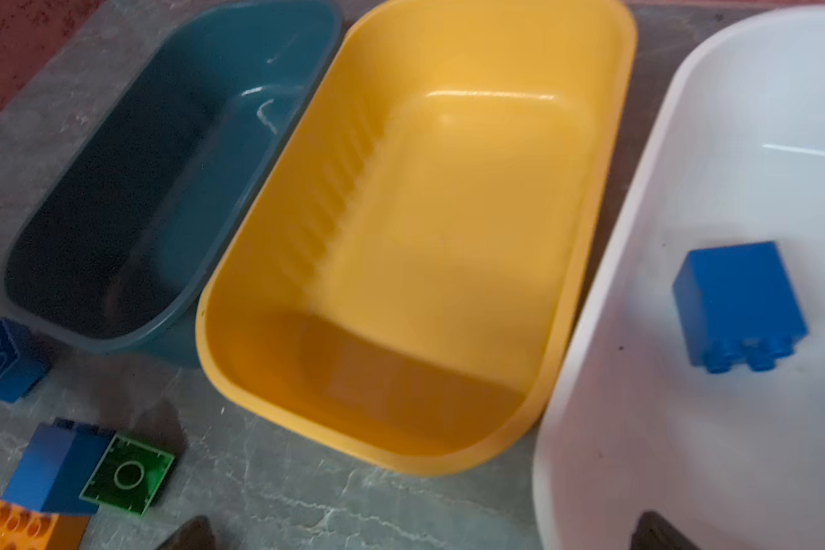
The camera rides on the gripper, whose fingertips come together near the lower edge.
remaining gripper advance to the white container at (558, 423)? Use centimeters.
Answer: 4.3cm
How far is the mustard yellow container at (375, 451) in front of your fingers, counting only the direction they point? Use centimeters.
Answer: 5.0cm
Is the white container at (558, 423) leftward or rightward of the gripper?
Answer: right
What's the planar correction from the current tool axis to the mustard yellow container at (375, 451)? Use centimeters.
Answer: left: 1.3cm, down: 2.4cm
